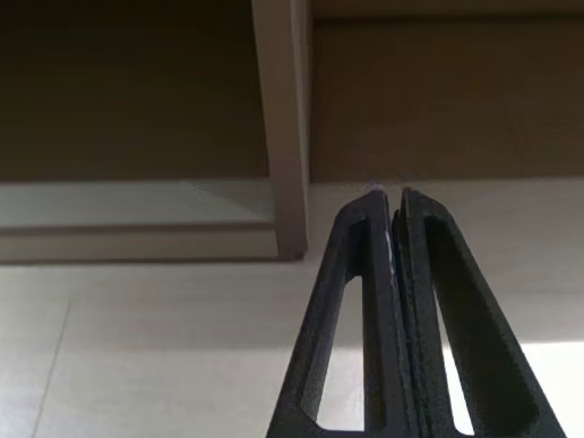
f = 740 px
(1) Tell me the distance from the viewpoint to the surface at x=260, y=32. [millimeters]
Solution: 681 mm
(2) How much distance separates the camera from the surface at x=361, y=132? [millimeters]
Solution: 1084 mm
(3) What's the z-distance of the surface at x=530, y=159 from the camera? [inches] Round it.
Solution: 40 in
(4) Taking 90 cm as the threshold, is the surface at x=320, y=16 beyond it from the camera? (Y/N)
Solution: Y
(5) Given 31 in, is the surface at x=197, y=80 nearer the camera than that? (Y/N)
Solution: N
